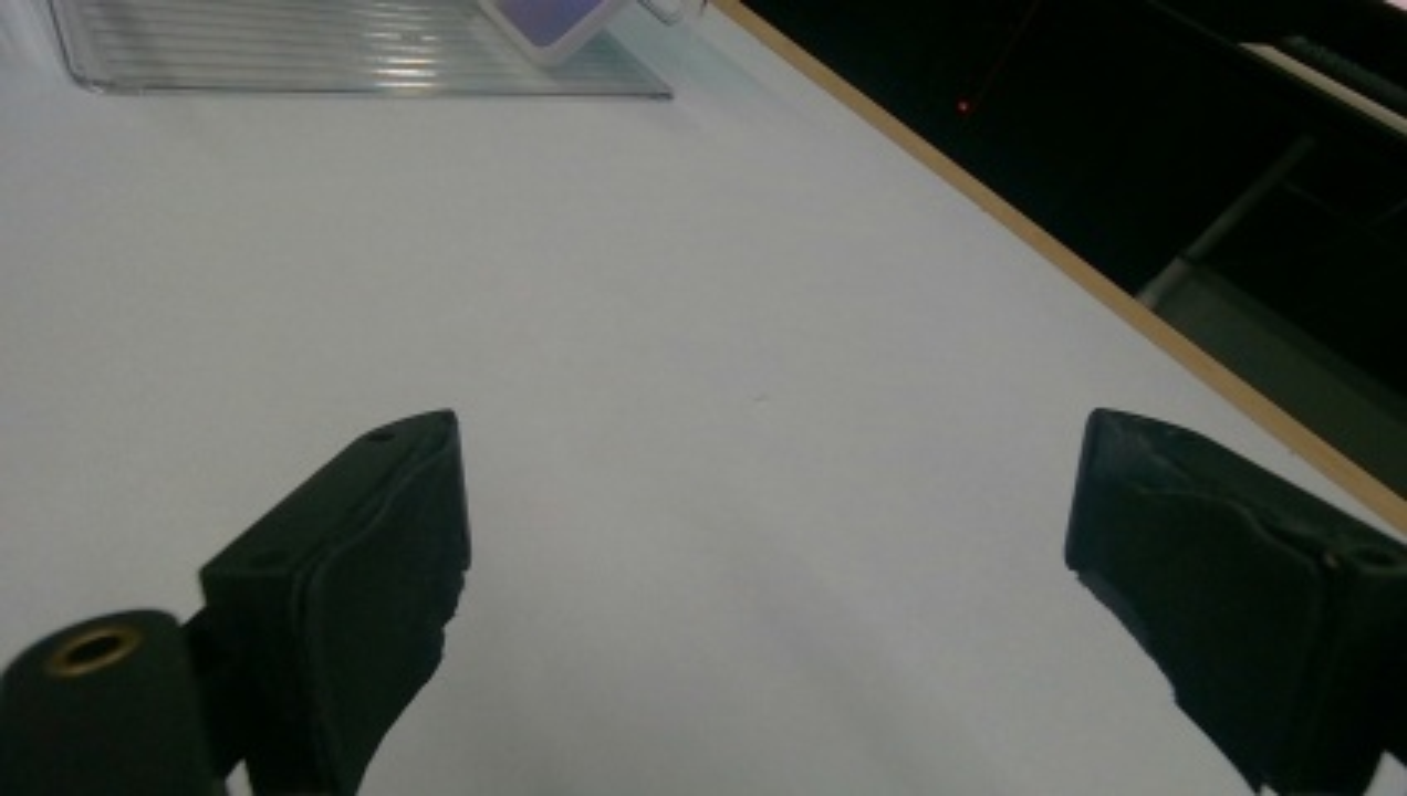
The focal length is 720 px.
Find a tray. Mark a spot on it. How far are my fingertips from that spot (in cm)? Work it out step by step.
Where the fingertips would meet: pixel (758, 453), depth ≈ 11.2 cm
Tray: pixel (333, 51), depth ≈ 29.3 cm
Ahead = object depth - fingertip depth = 29.3 - 11.2 = 18.1 cm
Right of the fingertips ≈ -15.9 cm
Down from the fingertips ≈ -15.1 cm
Straight-line distance = sqrt(ahead^2 + right^2 + down^2) = sqrt(18.1^2 + (-15.9)^2 + (-15.1)^2) = 28.4 cm
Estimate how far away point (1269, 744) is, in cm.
6.7
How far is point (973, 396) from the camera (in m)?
0.281
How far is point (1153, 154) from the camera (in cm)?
142.2
